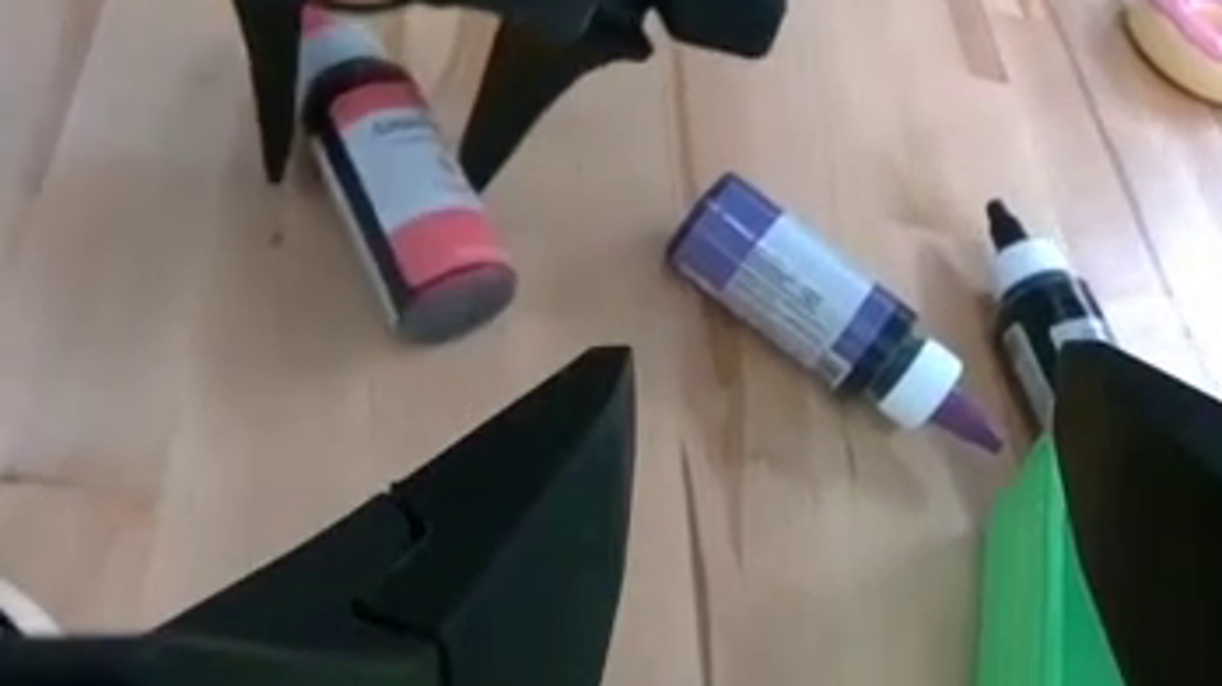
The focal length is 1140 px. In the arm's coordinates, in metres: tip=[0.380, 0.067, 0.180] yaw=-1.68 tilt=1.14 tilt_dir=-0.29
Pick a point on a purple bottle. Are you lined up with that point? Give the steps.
Purple bottle: pixel (824, 306)
Going straight down, the gripper lands: below the picture
Gap right in the picture ≈ 0.070 m
Gap up in the picture ≈ 0.154 m
Picture right, in the arm's axes = (cos(yaw), sin(yaw)) = (cos(-1.68), sin(-1.68)) = (-0.109, -0.994)
Picture up, in the arm's axes = (-sin(yaw), cos(yaw)) = (0.994, -0.109)
Move = gap right · picture right + gap up · picture up = 0.070 · (-0.109, -0.994) + 0.154 · (0.994, -0.109) = (0.145, -0.086) m
New position = tip + move = (0.380, 0.067) + (0.145, -0.086) = (0.525, -0.019) m
Distance to move = √(0.145² + (-0.086)²) = 0.169 m
Lined up (within 0.02 m)? 0.169 ≥ 0.02, so no
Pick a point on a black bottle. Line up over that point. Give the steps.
Black bottle: pixel (1055, 306)
Going straight down, the gripper lands: below the picture
Gap right in the picture ≈ 0.158 m
Gap up in the picture ≈ 0.180 m
Picture right, in the arm's axes = (cos(yaw), sin(yaw)) = (cos(-1.68), sin(-1.68)) = (-0.109, -0.994)
Picture up, in the arm's axes = (-sin(yaw), cos(yaw)) = (0.994, -0.109)
Move = gap right · picture right + gap up · picture up = 0.158 · (-0.109, -0.994) + 0.180 · (0.994, -0.109) = (0.162, -0.177) m
New position = tip + move = (0.380, 0.067) + (0.162, -0.177) = (0.542, -0.110) m
Distance to move = √(0.162² + (-0.177)²) = 0.240 m
Lined up already (within 0.02 m)? 0.240 ≥ 0.02, so no
